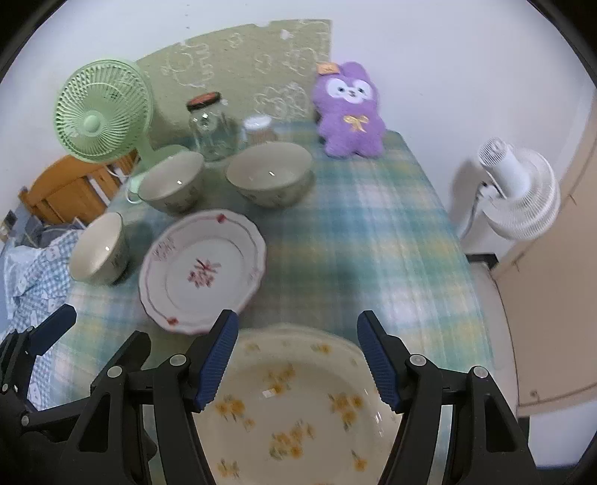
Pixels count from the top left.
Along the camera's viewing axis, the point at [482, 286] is 96.9 cm out.
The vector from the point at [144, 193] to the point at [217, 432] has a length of 34.9 cm.
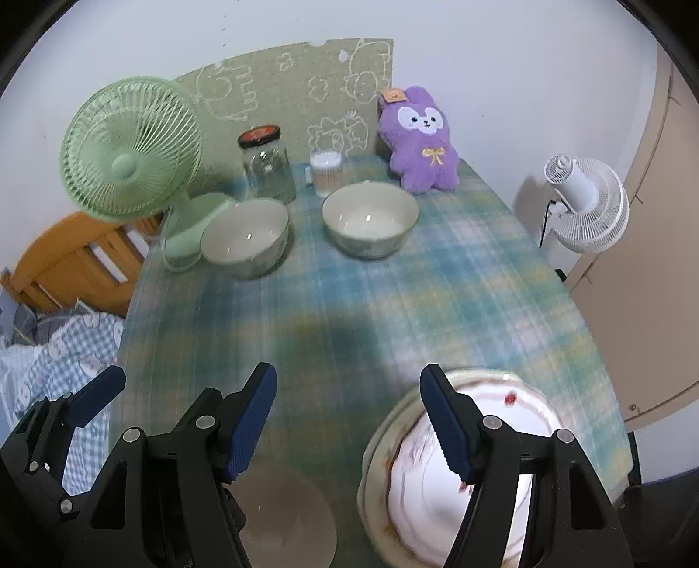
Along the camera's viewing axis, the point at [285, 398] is 26.6 cm out.
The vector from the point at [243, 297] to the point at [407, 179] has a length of 33.6 cm.
